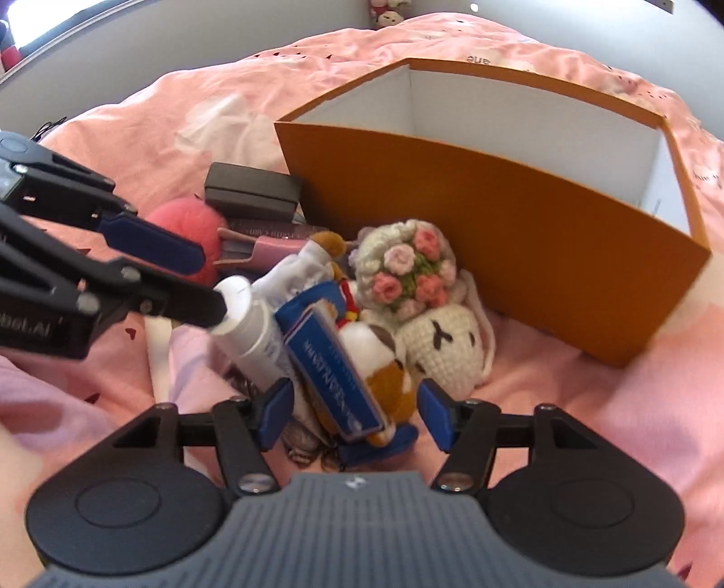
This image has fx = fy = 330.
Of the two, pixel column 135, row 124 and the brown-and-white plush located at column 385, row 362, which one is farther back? Pixel column 135, row 124, by depth.
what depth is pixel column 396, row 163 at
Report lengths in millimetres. Maybe 194 mm.
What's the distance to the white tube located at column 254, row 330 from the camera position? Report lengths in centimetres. I'd estimate 14.0 cm.
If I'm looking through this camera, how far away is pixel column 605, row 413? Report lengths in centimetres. Close to 16.1 cm.
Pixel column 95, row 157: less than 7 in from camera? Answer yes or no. No
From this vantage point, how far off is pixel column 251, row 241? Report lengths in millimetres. Close to 222 mm.
